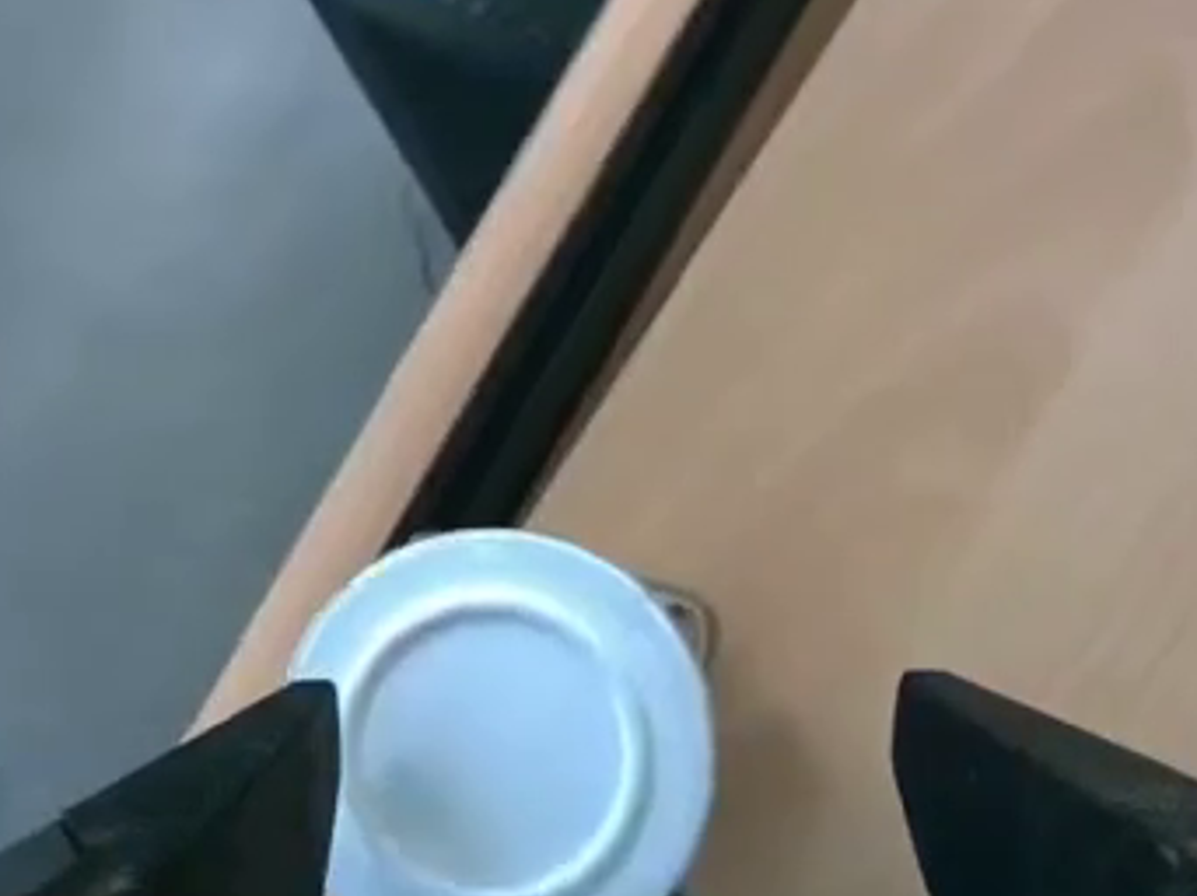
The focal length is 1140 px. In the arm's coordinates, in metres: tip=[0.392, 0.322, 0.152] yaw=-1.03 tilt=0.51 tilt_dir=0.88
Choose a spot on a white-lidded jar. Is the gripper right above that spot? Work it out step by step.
White-lidded jar: pixel (509, 754)
Going straight down, the gripper lands at: (624, 721)
Offset right in the picture ≈ -0.011 m
Offset up in the picture ≈ -0.004 m
Picture right, in the arm's axes = (cos(yaw), sin(yaw)) = (cos(-1.03), sin(-1.03)) = (0.515, -0.857)
Picture up, in the arm's axes = (-sin(yaw), cos(yaw)) = (0.857, 0.515)
Move = offset right · picture right + offset up · picture up = -0.011 · (0.515, -0.857) + (-0.004) · (0.857, 0.515) = (-0.009, 0.007) m
New position = tip + move = (0.392, 0.322) + (-0.009, 0.007) = (0.383, 0.329) m
Distance to move = √((-0.009)² + 0.007²) = 0.011 m
Lined up (within 0.02 m)? 0.011 < 0.02, so yes
